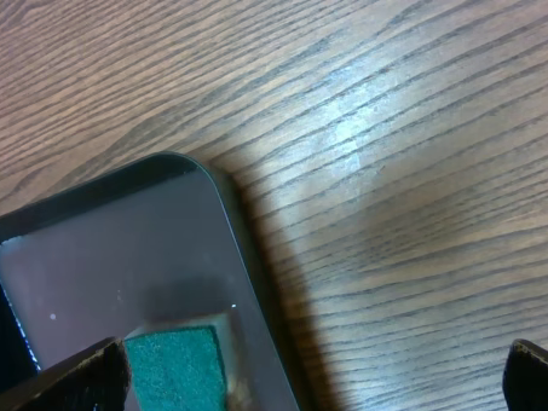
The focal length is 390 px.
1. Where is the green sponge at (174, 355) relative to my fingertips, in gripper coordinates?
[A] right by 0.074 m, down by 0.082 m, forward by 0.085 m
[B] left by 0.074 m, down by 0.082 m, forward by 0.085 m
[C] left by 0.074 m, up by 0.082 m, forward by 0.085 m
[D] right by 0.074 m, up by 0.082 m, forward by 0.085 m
B
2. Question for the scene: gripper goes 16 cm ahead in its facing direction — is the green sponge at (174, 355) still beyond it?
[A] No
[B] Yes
A
